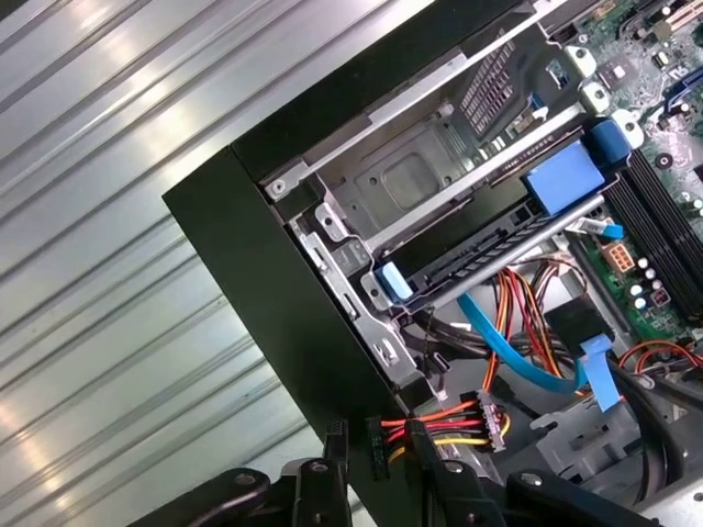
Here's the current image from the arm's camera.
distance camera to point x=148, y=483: 14.3in.
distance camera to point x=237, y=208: 6.8in.
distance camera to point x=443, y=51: 6.5in.
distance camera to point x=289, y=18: 13.5in.
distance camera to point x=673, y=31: 11.7in.
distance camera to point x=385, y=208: 13.3in.
